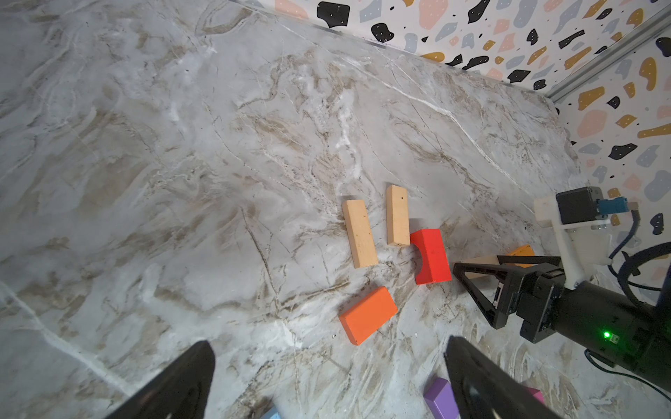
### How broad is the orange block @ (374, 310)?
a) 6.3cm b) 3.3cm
b

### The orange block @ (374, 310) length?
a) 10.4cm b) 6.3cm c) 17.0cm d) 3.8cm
b

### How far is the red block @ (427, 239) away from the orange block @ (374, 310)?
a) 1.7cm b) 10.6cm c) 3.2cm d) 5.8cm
b

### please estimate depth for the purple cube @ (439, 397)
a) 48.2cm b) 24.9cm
b

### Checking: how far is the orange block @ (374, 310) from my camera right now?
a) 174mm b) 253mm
b

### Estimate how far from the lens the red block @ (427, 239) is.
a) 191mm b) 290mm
b

